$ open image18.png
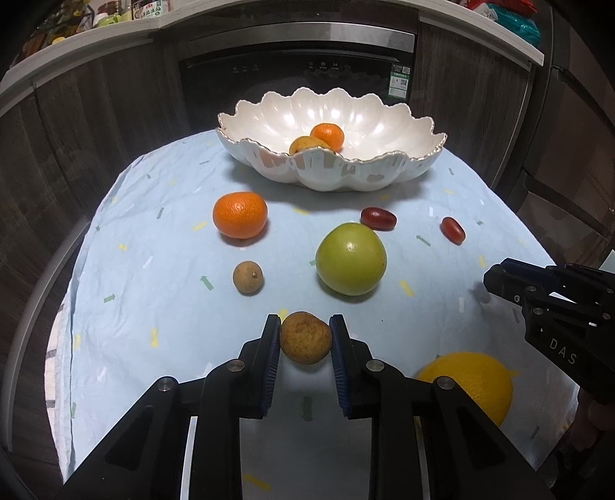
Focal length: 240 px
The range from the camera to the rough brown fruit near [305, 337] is 10.0 centimeters.
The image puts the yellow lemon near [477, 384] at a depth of 7.8 centimeters.
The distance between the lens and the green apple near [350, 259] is 14.0 centimeters.
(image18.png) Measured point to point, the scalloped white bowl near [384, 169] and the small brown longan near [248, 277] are 13.9 centimeters apart.
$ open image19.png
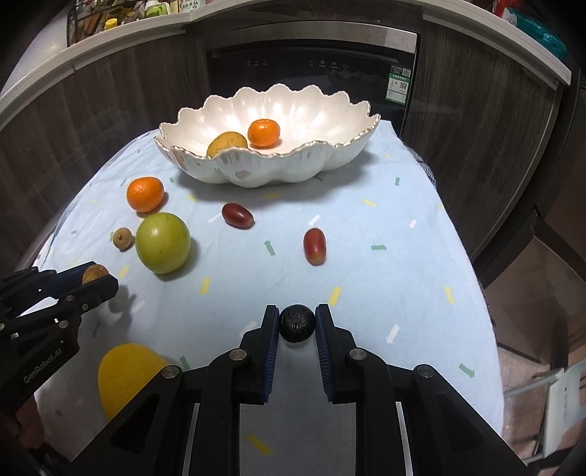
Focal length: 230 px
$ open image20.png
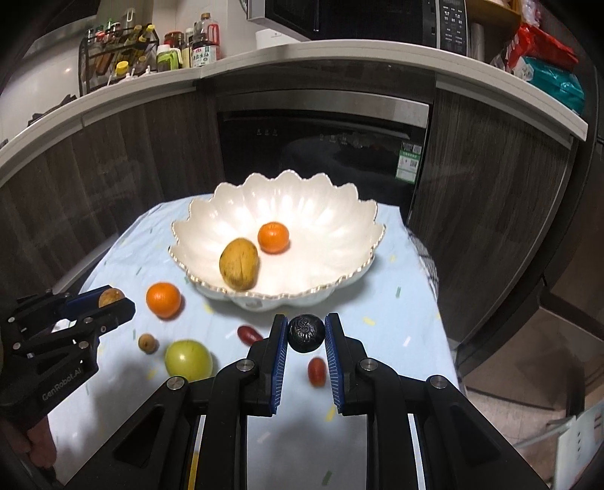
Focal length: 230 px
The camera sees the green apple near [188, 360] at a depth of 17.3 centimeters.
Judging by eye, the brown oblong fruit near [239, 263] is 27.1 centimeters from the camera.
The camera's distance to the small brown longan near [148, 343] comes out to 20.7 centimeters.
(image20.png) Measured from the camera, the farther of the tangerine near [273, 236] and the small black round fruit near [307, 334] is the tangerine.
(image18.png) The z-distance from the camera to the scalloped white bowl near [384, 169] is 18.0 centimeters.
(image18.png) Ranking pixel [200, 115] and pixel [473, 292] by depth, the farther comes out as pixel [200, 115].
